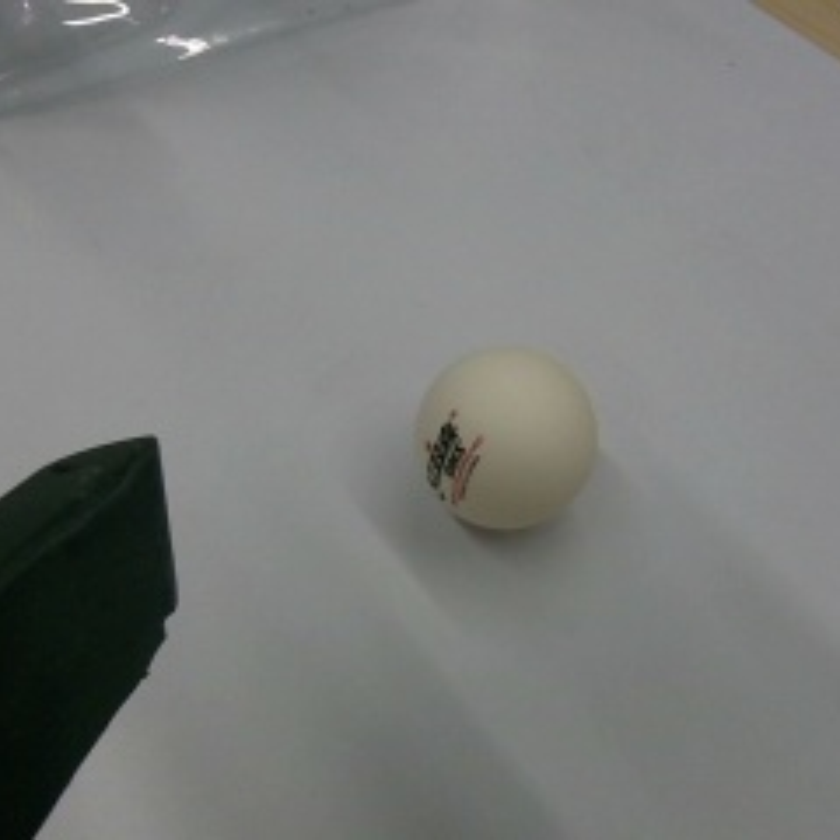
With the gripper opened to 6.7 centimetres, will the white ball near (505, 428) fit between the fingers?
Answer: Yep
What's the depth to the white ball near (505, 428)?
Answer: 150 millimetres
